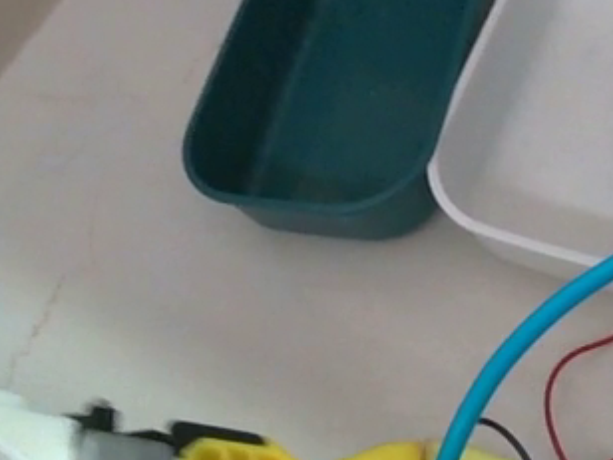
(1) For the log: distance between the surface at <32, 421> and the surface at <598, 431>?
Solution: Approximately 277mm.
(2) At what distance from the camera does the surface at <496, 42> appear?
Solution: Around 444mm.
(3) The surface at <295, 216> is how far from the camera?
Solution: 449mm, roughly.
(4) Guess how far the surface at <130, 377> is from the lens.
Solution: 509mm from the camera.
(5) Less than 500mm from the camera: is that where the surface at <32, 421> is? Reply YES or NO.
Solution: YES.
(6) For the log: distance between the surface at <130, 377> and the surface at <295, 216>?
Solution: My estimate is 155mm.
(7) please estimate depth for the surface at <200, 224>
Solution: Roughly 542mm from the viewpoint.
